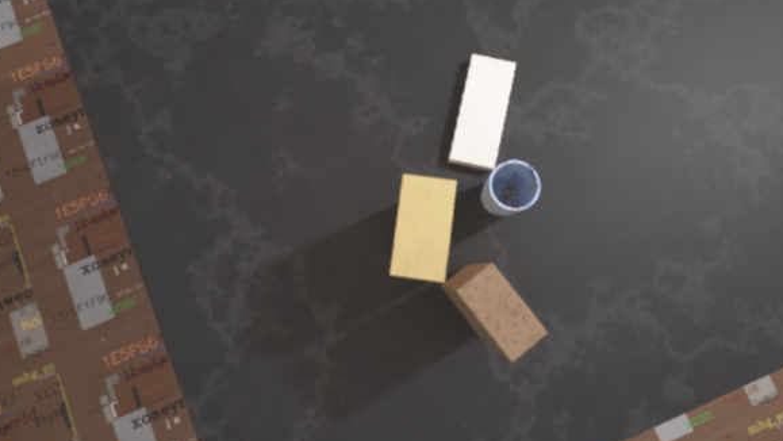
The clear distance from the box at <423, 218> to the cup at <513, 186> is 3.7 centimeters.
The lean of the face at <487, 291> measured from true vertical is 90°.
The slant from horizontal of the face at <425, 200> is 0°.
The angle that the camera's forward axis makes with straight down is 6°.
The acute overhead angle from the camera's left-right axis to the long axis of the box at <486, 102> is 77°.
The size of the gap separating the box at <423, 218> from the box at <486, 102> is 4.6 centimeters.
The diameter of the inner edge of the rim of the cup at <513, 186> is 4.1 centimeters.
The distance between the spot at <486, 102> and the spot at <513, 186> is 9.0 centimeters.
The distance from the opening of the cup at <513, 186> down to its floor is 6.5 centimeters.
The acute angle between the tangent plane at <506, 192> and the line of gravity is 89°.
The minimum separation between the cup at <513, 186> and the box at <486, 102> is 0.7 centimeters.
